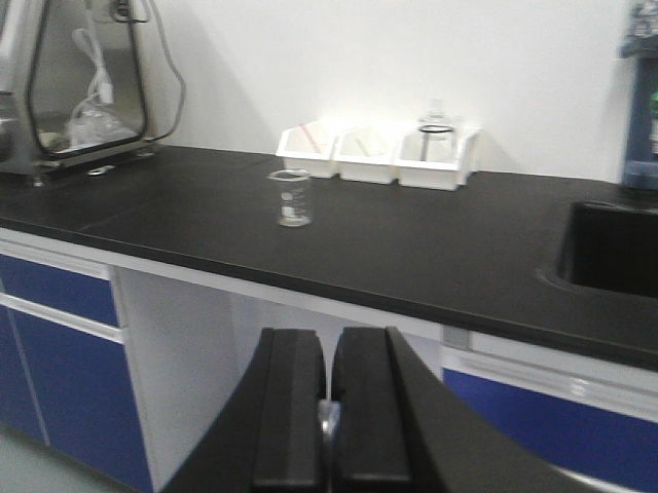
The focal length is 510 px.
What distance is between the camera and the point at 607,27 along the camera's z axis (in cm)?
112.5

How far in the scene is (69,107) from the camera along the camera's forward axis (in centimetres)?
144.4

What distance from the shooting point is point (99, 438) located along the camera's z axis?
1.271 metres

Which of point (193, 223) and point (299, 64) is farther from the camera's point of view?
point (299, 64)

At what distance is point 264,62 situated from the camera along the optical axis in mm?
1531

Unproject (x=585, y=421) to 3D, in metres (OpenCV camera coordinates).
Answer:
(0.314, 0.233, 0.635)

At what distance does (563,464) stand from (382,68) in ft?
3.428

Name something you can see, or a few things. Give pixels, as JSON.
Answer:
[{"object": "window", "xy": [82, 87]}]

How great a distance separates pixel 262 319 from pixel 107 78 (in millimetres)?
847

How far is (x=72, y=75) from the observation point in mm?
1431

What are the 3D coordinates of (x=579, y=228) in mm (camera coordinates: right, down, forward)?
(511, -10, 1057)

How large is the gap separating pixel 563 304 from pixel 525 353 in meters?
0.085

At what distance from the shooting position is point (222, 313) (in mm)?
1393

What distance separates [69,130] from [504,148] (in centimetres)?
120.3

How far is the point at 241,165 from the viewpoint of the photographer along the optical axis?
1.484m

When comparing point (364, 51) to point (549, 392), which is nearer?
point (549, 392)

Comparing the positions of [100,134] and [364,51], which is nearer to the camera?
[364,51]

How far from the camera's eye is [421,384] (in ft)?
0.312
